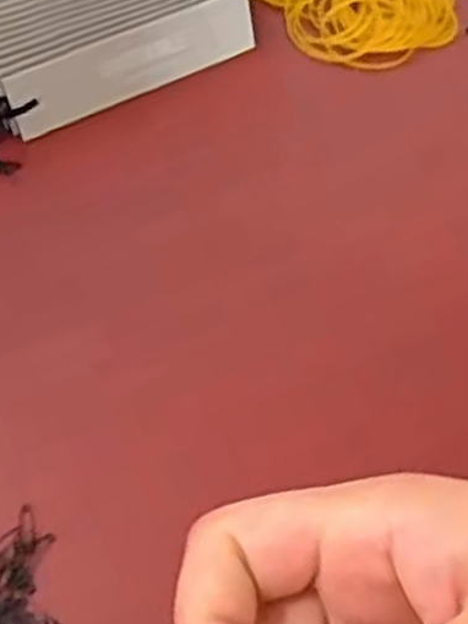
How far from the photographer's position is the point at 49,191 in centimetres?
43.9

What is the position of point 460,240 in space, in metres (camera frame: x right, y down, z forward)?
(0.104, -0.033, 0.424)

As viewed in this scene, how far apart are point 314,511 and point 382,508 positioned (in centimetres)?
1.4

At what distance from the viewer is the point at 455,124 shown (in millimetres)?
447

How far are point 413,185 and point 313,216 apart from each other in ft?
0.16

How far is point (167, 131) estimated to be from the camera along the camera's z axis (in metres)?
0.46

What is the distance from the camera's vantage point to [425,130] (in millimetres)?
447

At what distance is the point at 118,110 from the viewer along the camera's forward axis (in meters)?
0.46

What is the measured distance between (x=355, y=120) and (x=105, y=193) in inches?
4.93

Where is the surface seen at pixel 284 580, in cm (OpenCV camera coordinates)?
(1.1, 5.6, 19.0)

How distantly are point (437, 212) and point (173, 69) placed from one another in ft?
0.47

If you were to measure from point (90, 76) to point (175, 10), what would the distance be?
5.3cm

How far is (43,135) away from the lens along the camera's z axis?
45.1cm

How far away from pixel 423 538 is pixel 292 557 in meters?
0.03

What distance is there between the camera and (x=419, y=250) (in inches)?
16.85

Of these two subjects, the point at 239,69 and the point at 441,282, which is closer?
the point at 441,282

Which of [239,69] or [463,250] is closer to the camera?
[463,250]

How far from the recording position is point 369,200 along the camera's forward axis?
43.8 centimetres

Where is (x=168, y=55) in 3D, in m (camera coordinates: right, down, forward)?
(-0.030, -0.121, 0.454)

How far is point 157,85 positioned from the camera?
459 mm
